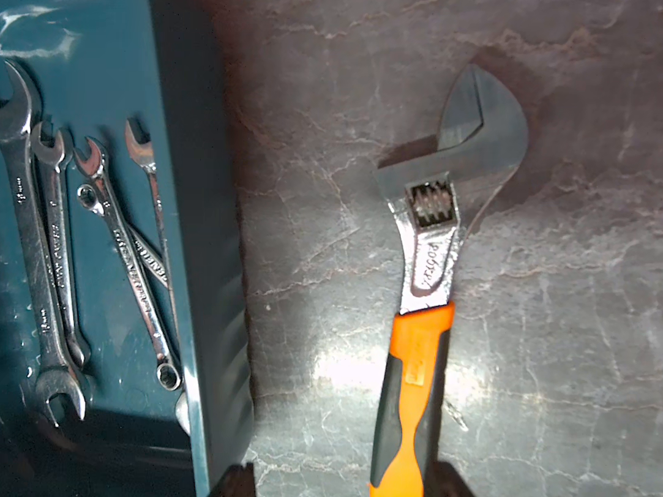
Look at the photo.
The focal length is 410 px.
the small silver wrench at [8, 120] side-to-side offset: Left 161 millimetres.
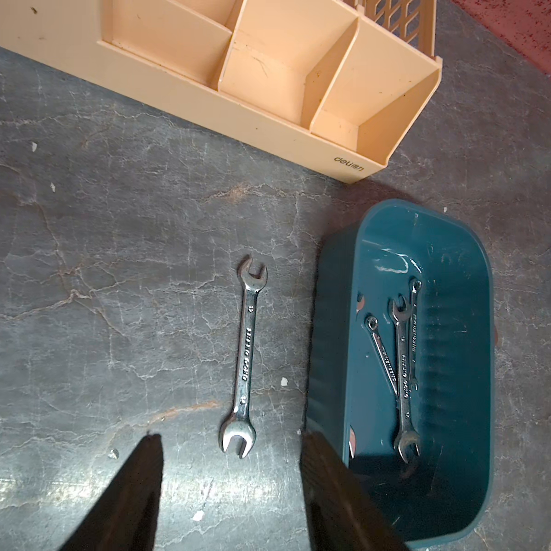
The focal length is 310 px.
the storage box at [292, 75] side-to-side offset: Right 52 millimetres.
